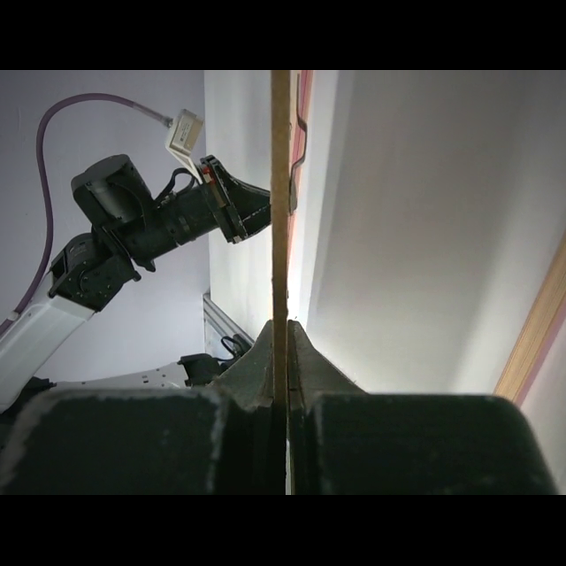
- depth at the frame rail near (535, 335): 261 millimetres
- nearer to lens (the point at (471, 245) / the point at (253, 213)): the point at (471, 245)
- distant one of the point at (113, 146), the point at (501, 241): the point at (113, 146)
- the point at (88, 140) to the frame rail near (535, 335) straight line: 776 millimetres
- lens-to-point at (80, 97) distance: 645 millimetres
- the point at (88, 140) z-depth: 673 millimetres
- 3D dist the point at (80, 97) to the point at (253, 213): 487 millimetres
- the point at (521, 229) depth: 261 millimetres
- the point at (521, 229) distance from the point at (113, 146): 724 millimetres
